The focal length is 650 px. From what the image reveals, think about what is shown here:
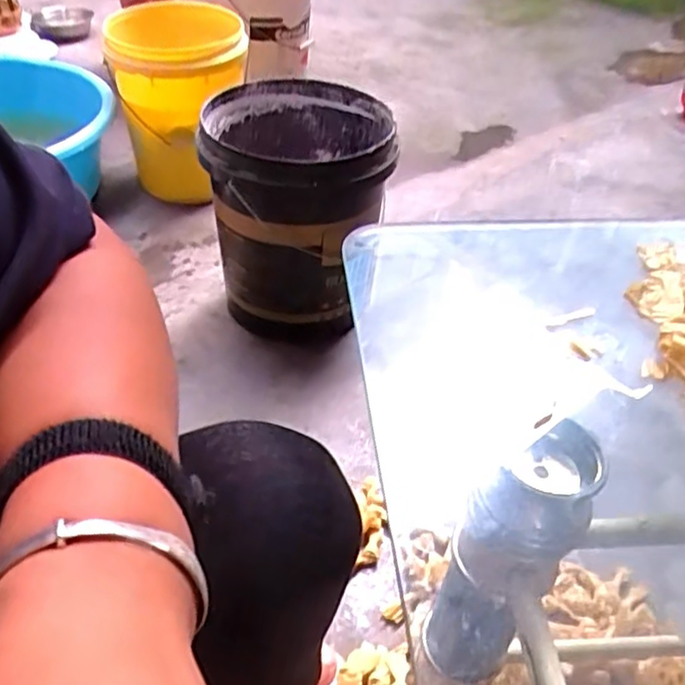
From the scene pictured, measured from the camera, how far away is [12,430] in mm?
229

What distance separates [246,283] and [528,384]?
50.8cm

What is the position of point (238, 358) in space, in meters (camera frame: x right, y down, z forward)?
(-0.178, 0.028, 1.112)

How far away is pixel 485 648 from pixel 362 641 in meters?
0.48

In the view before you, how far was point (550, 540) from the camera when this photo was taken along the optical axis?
42.4cm

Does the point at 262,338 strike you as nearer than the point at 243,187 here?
No

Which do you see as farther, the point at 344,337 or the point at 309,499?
the point at 344,337

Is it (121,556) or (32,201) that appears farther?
(32,201)

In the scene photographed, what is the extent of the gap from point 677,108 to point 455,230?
1.74 metres

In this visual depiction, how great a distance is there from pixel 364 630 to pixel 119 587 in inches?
25.90

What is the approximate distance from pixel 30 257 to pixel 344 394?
0.79 meters

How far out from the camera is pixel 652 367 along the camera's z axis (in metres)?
0.47

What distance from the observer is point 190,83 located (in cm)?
115.2

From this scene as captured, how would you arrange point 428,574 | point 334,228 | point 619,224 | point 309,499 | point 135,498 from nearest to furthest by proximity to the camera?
1. point 135,498
2. point 309,499
3. point 619,224
4. point 428,574
5. point 334,228

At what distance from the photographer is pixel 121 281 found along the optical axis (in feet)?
0.97

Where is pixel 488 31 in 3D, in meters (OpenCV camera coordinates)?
(0.457, -0.974, 2.036)

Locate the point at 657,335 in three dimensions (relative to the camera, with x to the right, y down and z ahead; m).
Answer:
(0.240, -0.005, 0.496)

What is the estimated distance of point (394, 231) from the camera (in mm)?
589

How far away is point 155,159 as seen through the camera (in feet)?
4.46

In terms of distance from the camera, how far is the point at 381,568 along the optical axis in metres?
0.82

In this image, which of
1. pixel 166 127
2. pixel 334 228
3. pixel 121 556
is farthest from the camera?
pixel 166 127

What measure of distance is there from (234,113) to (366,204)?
0.25 metres

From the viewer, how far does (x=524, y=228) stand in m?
0.61
